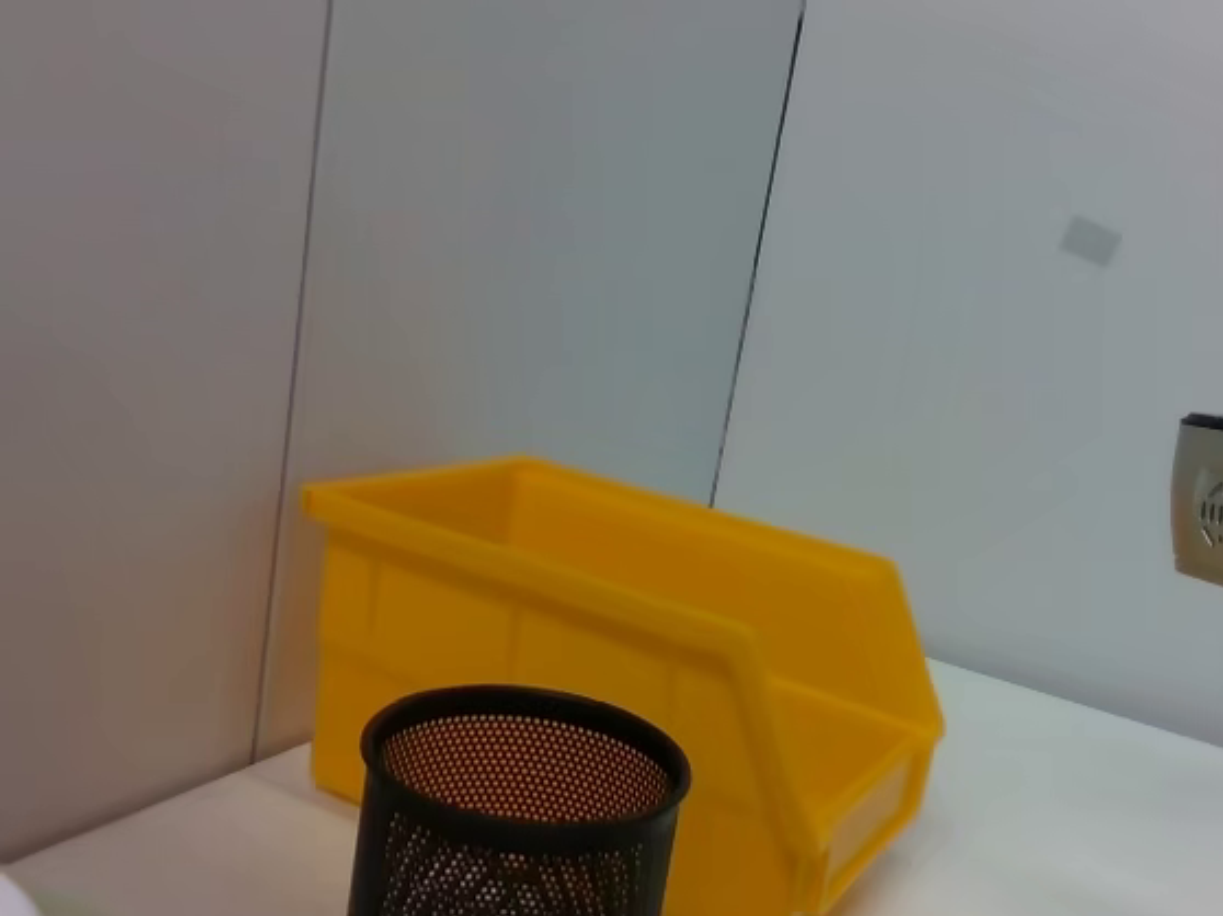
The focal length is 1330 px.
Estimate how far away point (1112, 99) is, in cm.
73.8
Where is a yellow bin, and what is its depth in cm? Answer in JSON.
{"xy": [649, 623], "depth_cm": 42.0}
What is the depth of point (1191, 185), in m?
0.729
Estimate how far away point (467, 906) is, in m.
0.306
